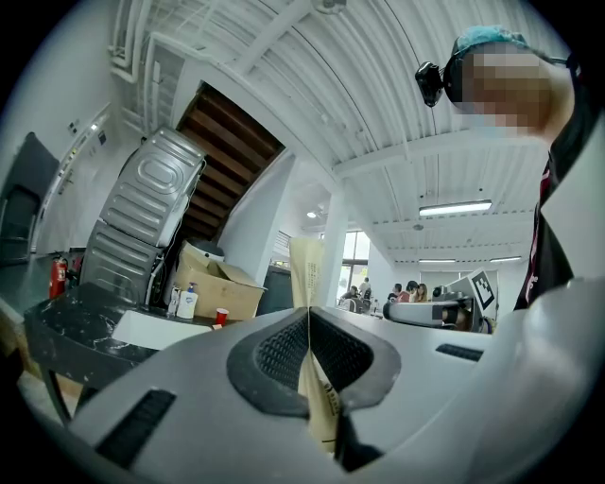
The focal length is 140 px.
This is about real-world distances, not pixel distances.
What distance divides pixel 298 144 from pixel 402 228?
280.5 centimetres

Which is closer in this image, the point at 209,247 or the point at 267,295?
the point at 267,295

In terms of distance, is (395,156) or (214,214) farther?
(214,214)

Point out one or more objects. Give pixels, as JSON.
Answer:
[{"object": "packet", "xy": [307, 269]}]

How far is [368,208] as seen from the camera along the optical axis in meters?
2.81

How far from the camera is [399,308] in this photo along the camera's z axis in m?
0.16

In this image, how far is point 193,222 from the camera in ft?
7.18

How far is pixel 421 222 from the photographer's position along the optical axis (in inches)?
100.96

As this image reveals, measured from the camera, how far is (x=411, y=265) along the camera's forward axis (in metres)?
4.86

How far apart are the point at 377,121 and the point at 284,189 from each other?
1319 millimetres

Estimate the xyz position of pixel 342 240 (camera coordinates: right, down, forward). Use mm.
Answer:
(552, 17, 1964)

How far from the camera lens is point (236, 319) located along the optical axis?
863 mm

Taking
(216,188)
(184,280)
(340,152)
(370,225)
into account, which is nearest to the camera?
(184,280)

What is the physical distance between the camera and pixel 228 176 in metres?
1.88

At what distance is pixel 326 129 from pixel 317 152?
32.1 centimetres

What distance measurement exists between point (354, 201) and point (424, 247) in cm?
320.3

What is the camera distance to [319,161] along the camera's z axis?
166.1 cm

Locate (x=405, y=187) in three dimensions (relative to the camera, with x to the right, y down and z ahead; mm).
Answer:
(1663, -849, 1976)
